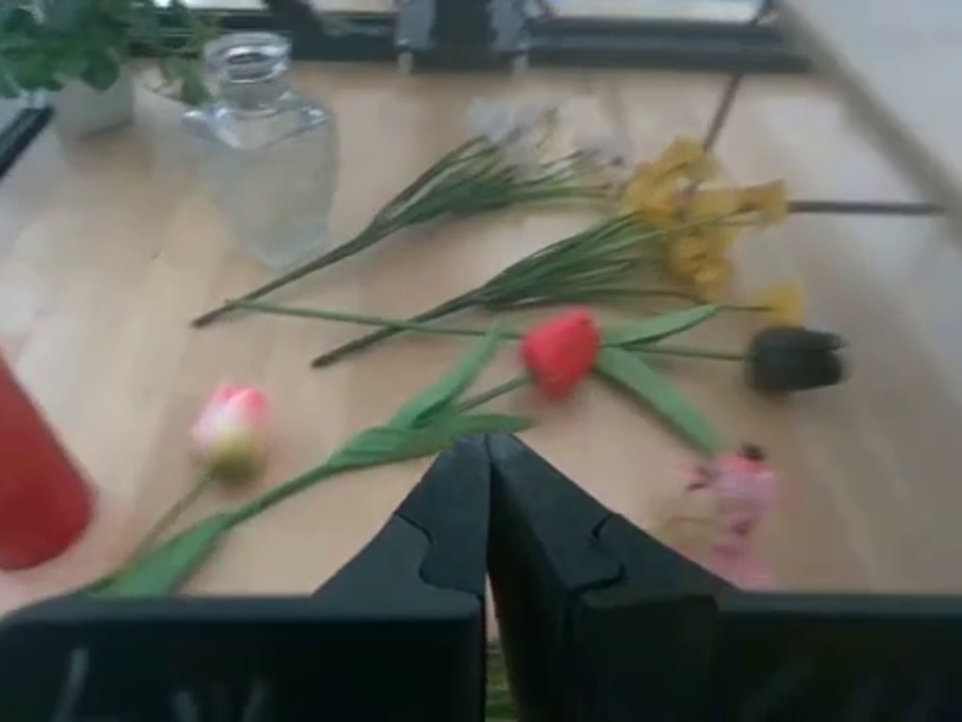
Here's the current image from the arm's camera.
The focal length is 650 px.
**Robot, how far are your fingertips from the broad green leaf at (x=618, y=364)?**
26.1 cm

**Is the fingertip distance to the long leaf at (x=427, y=404) shorter than 11 cm?**
no

**Whether the red bloom at (x=562, y=343) is to the gripper's right.**
yes

